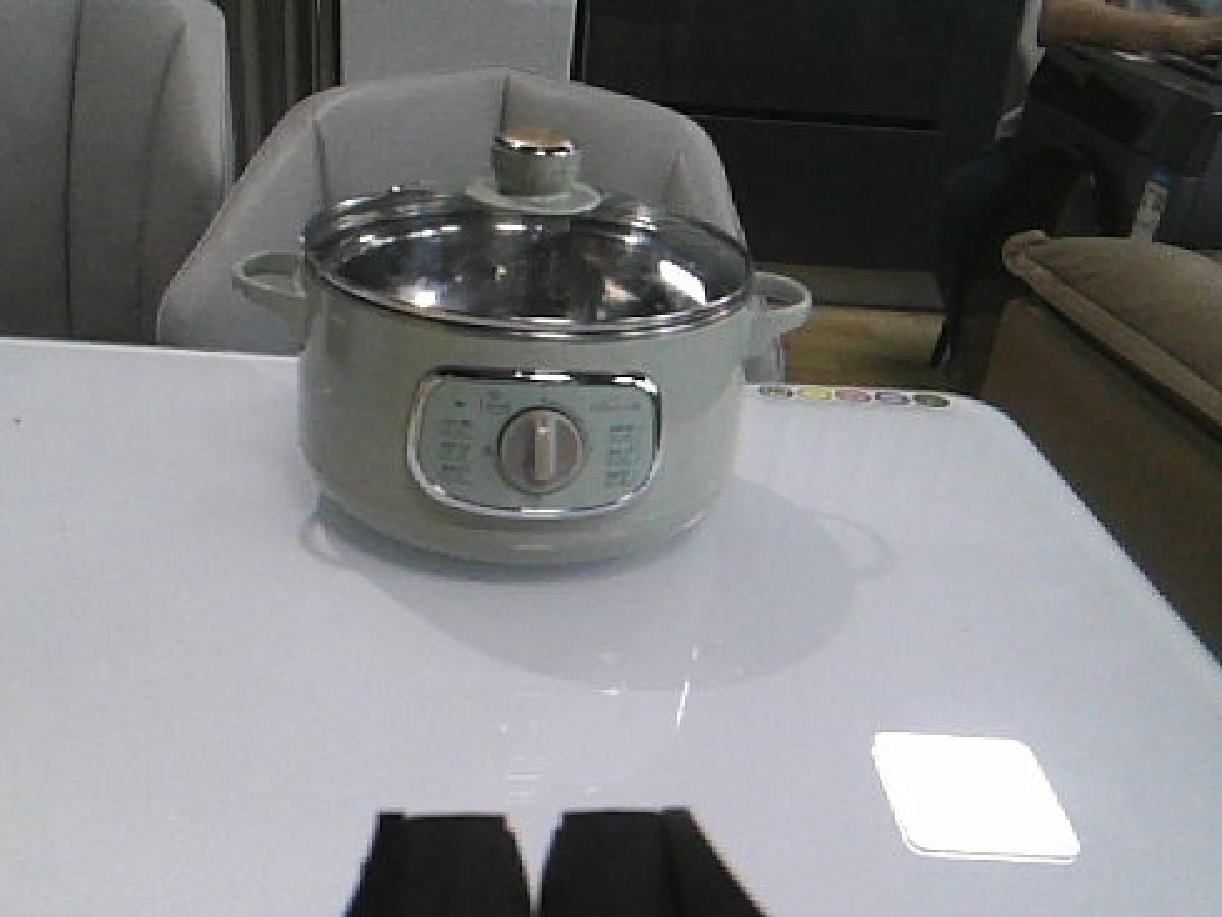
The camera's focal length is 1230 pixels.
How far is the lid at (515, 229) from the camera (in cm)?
66.6
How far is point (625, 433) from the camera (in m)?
0.582
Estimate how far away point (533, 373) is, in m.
0.562
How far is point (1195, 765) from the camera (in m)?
0.546
